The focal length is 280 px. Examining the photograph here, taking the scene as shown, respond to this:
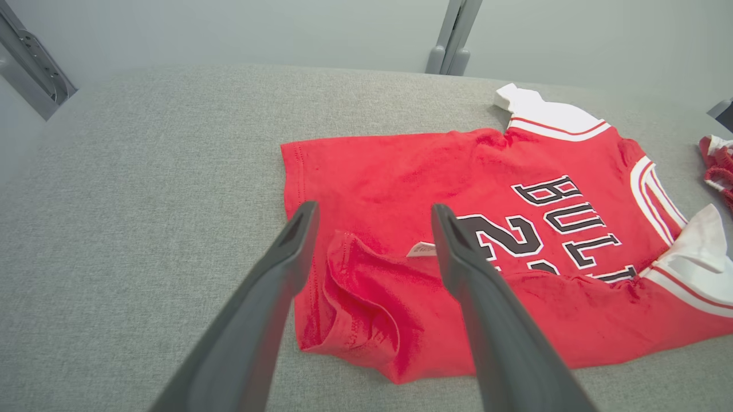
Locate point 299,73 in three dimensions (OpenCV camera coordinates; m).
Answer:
(-0.090, -0.166, 0.373)

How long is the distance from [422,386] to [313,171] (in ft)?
0.619

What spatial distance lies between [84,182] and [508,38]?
0.879m

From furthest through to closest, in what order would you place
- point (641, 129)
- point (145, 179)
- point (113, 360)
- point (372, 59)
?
point (372, 59) > point (641, 129) > point (145, 179) > point (113, 360)

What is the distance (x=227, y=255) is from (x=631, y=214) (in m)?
0.394

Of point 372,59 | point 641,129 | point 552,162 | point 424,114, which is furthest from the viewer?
point 372,59

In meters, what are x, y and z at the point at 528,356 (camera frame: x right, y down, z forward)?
(0.034, 0.034, 0.057)

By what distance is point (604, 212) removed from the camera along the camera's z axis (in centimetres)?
27.6

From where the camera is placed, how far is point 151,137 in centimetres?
27.9

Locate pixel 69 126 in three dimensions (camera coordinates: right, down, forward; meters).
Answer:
(-0.328, -0.077, 0.289)

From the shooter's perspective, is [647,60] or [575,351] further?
[647,60]

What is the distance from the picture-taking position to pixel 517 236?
0.832ft

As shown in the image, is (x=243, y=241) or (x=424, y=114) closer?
(x=243, y=241)

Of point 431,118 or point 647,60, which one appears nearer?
point 431,118

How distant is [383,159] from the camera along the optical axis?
0.885 feet

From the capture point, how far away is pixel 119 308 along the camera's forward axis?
19.1 centimetres

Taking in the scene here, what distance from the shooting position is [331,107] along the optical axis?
1.083 feet

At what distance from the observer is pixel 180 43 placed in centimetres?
65.3

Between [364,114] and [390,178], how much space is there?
111mm

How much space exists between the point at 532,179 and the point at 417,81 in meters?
0.212

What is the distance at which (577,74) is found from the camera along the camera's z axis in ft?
2.600

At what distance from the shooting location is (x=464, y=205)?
10.38 inches

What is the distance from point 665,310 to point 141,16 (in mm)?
983
